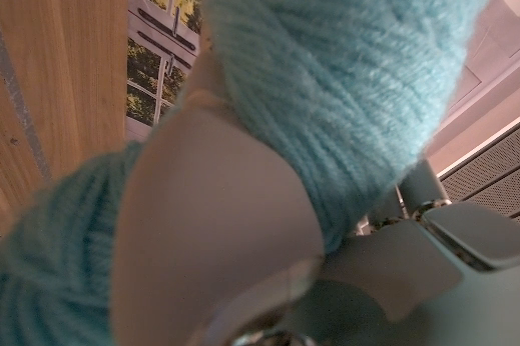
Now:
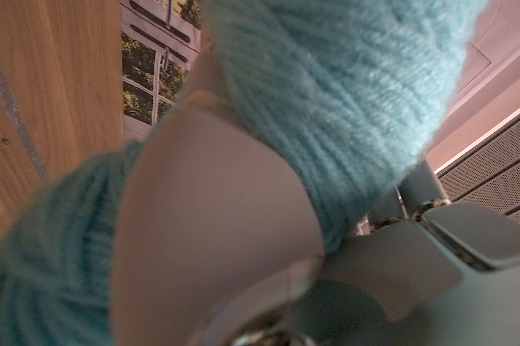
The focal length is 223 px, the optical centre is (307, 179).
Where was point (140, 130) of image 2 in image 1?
[142, 131]
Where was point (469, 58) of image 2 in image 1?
[461, 77]
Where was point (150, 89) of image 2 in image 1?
[154, 93]
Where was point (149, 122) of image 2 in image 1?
[151, 124]
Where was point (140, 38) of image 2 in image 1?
[147, 44]
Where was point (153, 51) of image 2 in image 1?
[159, 57]
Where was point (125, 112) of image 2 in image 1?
[128, 114]
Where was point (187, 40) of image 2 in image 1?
[193, 48]
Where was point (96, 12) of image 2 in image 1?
[106, 19]
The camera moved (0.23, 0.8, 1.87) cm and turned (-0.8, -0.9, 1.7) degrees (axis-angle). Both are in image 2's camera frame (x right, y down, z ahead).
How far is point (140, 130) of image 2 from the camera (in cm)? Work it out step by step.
In image 1: (142, 131)
Lens distortion: small
With the camera's turn undone = (142, 131) rotated by (0.8, 0.9, -1.7) degrees = (146, 133)
Parallax in x = 146 - 140 = 6 px, too small to triangulate
Depth: about 69.1 cm
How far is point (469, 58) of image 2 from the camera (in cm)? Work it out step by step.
In image 1: (461, 77)
Lens distortion: small, but non-square pixels can throw off triangulation
Depth: about 47.7 cm
